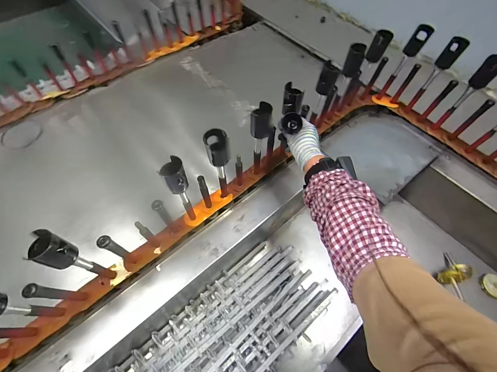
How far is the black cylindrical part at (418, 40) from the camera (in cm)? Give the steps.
Edges: (429, 25), (406, 56)
Real span: about 10.4 cm
Apparent span = sqrt((429 - 406)^2 + (56 - 25)^2) = 39 px
Focal length: about 240 px
Depth = focal length * real span / apparent span = 240 * 10.4 / 39 = 64.0 cm
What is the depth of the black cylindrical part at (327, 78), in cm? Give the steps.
Edges: (331, 61), (317, 93)
Real span: about 8.1 cm
Apparent span = sqrt((331 - 317)^2 + (93 - 61)^2) = 35 px
Depth = focal length * real span / apparent span = 240 * 8.1 / 35 = 55.5 cm
